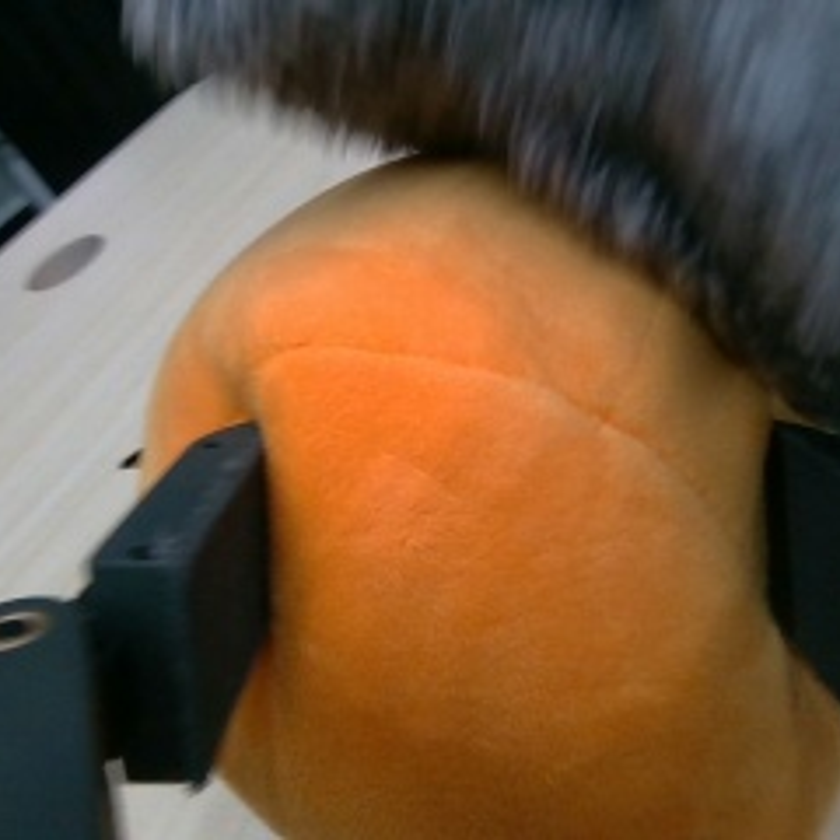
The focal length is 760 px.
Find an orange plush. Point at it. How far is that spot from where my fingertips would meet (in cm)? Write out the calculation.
Where the fingertips would meet: pixel (520, 463), depth ≈ 11.2 cm
Orange plush: pixel (530, 677), depth ≈ 7.7 cm
Forward = object depth − fingertip depth = 7.7 − 11.2 = -3.5 cm
Right of the fingertips ≈ -0.2 cm
Down from the fingertips ≈ 2.0 cm
Straight-line distance = √(forward² + right² + down²) = √((-3.5)² + (-0.2)² + 2.0²) = 4.0 cm
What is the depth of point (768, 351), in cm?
10.0
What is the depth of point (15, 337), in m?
0.385
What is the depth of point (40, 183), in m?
1.831
